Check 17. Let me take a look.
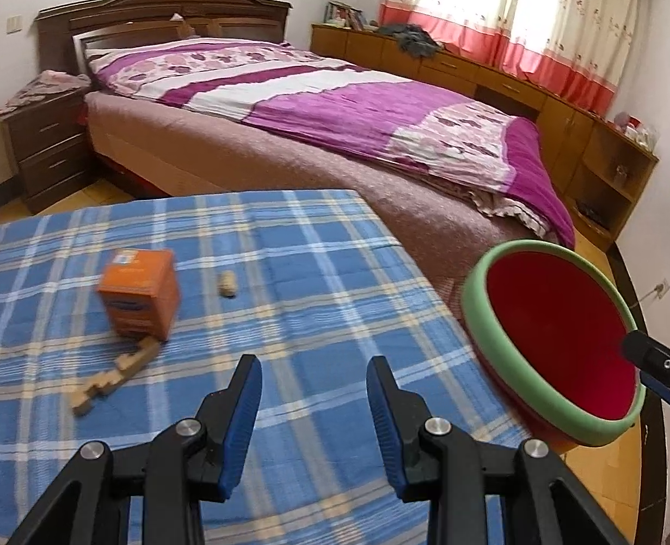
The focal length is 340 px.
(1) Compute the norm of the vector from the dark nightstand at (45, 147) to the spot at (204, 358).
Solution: 1576mm
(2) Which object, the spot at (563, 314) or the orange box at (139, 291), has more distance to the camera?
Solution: The spot at (563, 314)
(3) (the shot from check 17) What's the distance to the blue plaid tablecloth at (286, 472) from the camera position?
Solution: 164mm
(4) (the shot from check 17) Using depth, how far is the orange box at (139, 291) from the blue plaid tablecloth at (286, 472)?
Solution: 139mm
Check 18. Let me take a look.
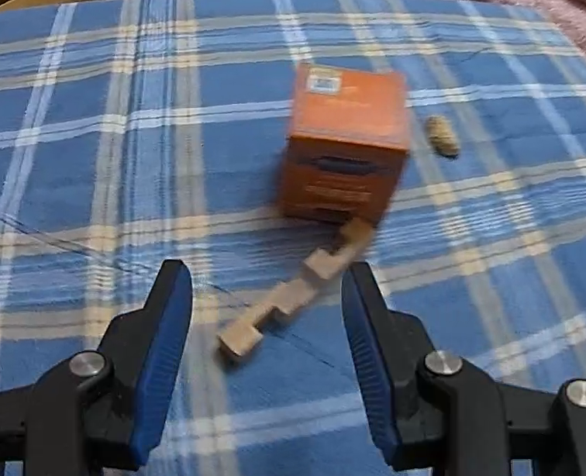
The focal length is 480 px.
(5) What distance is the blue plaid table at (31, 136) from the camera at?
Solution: 211mm
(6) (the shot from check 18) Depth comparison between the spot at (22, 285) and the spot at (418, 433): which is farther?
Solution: The spot at (22, 285)
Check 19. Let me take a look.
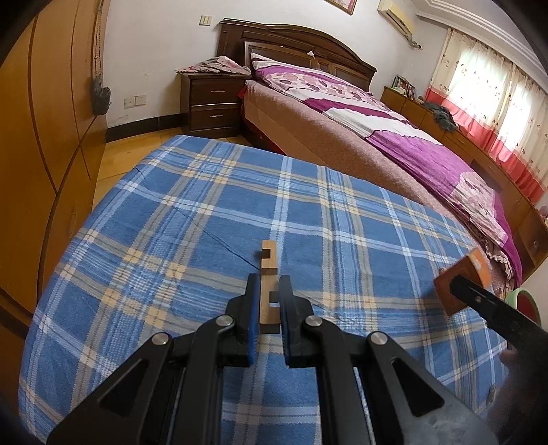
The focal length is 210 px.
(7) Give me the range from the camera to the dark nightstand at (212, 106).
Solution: 1256mm
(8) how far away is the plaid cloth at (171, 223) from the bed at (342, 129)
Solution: 883mm
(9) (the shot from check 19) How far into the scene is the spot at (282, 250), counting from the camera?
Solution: 169mm
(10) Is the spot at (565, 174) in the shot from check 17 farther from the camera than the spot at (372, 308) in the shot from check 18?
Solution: Yes
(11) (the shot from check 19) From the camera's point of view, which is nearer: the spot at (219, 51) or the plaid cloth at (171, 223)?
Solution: The plaid cloth at (171, 223)
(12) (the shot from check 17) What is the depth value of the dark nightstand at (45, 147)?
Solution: 1002mm
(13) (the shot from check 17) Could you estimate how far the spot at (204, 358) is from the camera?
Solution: 209mm
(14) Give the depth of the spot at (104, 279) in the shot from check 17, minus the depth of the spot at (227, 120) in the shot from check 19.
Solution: -1217mm
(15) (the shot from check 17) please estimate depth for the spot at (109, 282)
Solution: 179mm
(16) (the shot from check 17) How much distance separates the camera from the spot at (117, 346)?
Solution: 198mm
